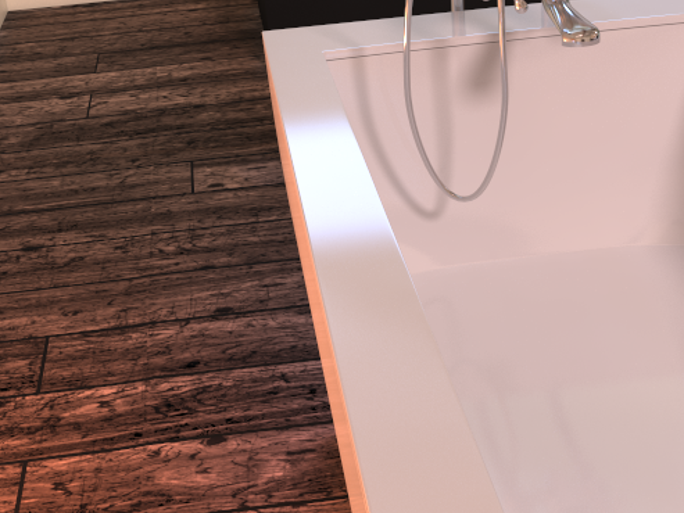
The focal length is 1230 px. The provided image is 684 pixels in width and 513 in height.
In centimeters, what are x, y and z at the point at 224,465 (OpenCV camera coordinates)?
(-20, 35, 210)

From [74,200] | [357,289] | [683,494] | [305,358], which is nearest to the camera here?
[357,289]

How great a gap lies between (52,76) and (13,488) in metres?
2.17

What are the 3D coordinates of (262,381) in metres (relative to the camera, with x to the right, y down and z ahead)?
(-0.15, 0.23, 2.31)

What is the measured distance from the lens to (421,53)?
6.37ft

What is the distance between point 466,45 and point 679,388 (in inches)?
25.0

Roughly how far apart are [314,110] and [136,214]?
4.56ft

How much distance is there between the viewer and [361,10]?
376 cm

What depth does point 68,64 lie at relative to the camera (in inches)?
161

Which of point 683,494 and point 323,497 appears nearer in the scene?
point 683,494

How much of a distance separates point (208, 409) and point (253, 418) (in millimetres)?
89

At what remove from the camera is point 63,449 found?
7.13 ft

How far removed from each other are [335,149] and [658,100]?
70 cm

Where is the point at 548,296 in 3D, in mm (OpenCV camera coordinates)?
(323, 61, 1927)

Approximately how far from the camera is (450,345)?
182 centimetres

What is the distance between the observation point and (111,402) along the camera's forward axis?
2287 mm

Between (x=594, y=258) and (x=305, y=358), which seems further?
(x=305, y=358)

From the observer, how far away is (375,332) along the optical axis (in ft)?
3.82

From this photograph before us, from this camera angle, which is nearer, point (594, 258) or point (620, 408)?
point (620, 408)

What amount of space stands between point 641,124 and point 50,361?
1.22 m

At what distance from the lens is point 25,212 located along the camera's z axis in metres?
3.05

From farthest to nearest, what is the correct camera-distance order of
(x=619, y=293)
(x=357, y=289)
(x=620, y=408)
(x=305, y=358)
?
1. (x=305, y=358)
2. (x=619, y=293)
3. (x=620, y=408)
4. (x=357, y=289)

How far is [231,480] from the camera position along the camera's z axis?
6.77 feet
